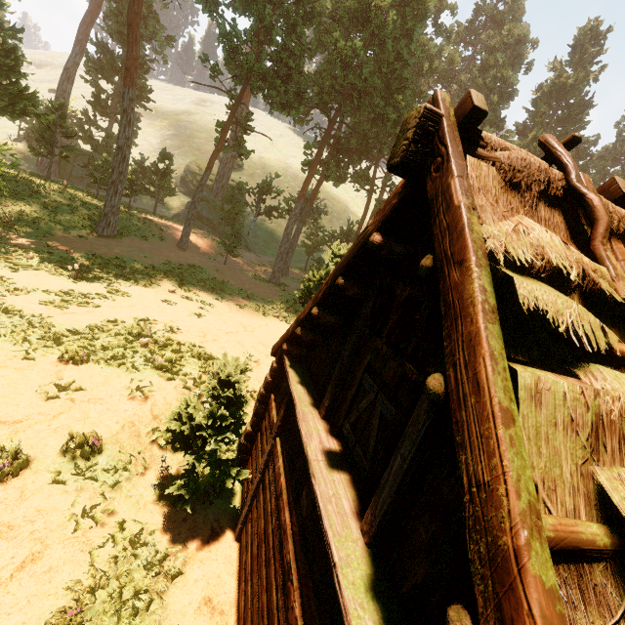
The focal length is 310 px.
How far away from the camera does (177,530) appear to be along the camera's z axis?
6.30 m

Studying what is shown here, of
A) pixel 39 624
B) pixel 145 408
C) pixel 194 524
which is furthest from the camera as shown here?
pixel 145 408

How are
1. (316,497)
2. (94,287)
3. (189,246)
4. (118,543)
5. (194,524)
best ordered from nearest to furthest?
(316,497), (118,543), (194,524), (94,287), (189,246)

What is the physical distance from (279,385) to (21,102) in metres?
24.7

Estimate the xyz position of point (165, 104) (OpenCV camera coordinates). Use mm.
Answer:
(-35656, -50581, 75812)

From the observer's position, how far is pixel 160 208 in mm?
41562

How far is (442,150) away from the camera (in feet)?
9.29

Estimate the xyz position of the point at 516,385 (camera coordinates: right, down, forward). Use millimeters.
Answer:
(1220, 436, 1872)

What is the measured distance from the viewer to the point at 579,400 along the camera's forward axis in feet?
5.82

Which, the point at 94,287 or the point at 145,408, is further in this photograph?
the point at 94,287

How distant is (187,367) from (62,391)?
10.7ft

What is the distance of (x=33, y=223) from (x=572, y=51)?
5490 cm

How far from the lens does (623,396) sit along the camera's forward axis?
1.79 meters

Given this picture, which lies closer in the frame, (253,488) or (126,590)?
(126,590)

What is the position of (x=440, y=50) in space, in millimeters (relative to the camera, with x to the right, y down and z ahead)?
(13561, -27689, 33000)

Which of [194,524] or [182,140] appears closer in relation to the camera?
[194,524]

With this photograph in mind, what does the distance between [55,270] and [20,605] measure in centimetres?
1460

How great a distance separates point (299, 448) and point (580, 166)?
171ft

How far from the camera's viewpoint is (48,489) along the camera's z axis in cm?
573

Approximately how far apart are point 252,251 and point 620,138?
157 ft

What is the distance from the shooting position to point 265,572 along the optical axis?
4.73 metres

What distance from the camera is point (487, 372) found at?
1.77 m

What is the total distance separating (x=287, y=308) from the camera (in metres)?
24.9
